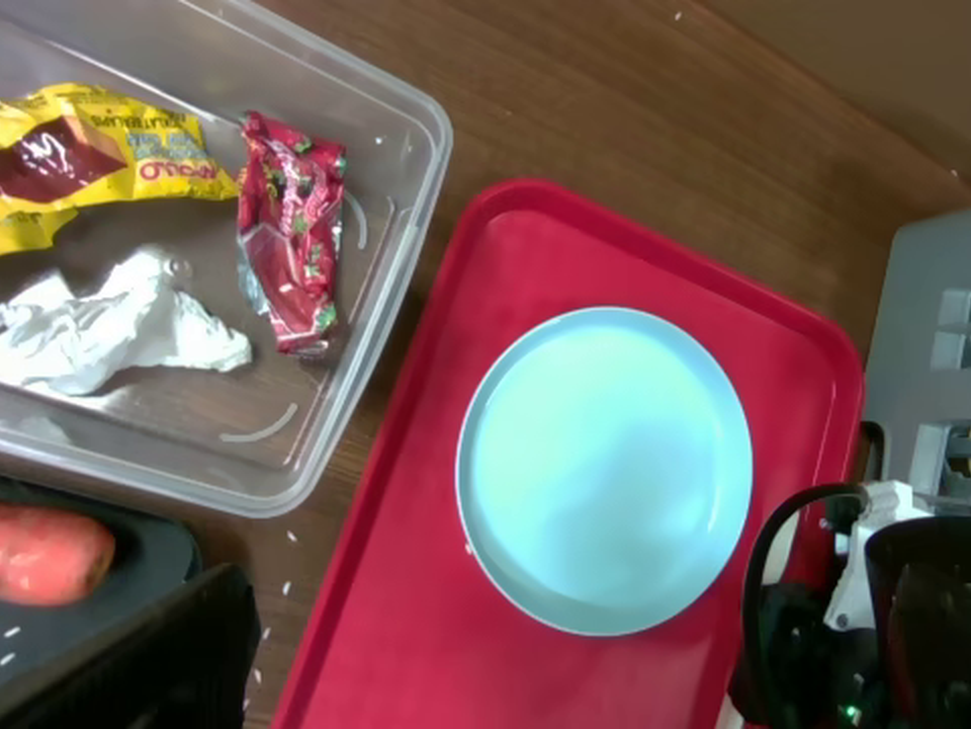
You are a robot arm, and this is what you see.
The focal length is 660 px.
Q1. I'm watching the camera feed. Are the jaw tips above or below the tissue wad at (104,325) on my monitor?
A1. below

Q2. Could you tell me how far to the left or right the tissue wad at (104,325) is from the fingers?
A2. left by 21.5 cm

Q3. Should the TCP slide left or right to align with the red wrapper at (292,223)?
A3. left

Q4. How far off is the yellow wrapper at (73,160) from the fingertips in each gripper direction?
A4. left by 20.9 cm, up by 3.0 cm and forward by 20.8 cm

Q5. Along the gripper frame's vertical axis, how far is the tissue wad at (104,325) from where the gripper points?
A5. down by 4.1 cm

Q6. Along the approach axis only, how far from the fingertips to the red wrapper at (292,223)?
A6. about 25.4 cm

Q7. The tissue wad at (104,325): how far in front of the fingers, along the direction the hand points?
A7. about 20.2 cm

